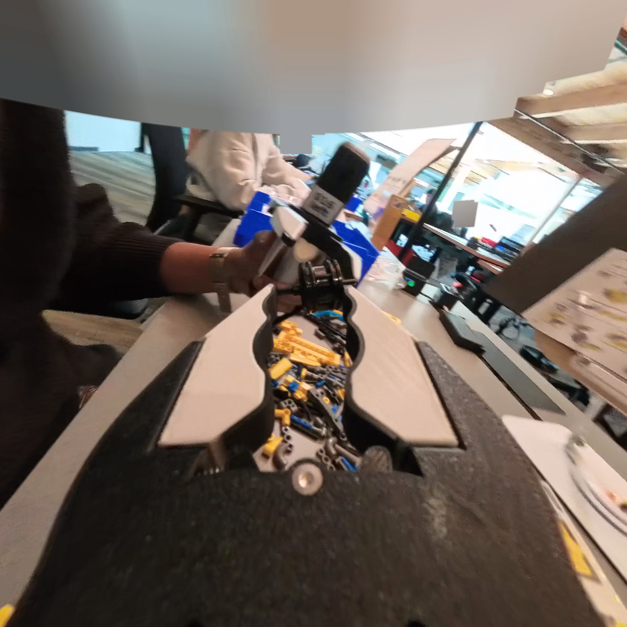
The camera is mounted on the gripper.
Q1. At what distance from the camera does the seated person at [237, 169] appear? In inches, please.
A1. approximately 35.9 in

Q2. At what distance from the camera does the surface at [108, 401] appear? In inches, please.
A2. approximately 8.4 in

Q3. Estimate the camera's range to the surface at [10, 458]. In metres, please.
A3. approximately 0.198 m

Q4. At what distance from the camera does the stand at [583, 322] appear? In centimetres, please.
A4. approximately 30.6 cm

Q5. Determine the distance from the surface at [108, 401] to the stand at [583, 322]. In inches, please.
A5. approximately 19.4 in

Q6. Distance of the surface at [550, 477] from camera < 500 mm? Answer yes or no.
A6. yes

